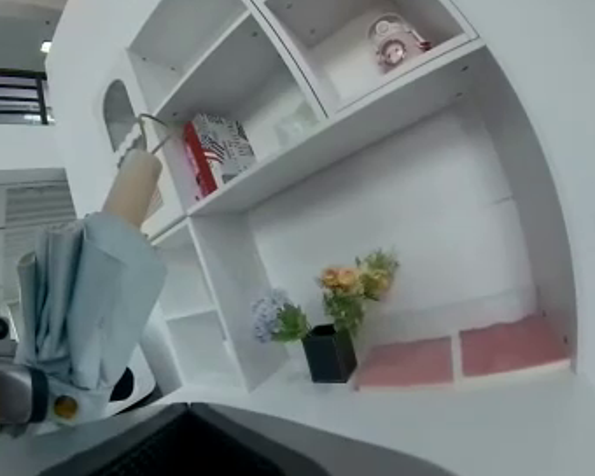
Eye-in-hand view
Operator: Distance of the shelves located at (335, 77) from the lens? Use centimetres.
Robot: 67.5 cm
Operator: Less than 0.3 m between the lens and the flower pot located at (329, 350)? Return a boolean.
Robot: false
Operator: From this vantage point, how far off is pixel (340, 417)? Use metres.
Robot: 0.448 m
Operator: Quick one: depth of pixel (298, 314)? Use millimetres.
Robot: 571 mm
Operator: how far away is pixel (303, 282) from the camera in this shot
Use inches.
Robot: 31.0 in
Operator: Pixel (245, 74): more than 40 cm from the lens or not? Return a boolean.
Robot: true
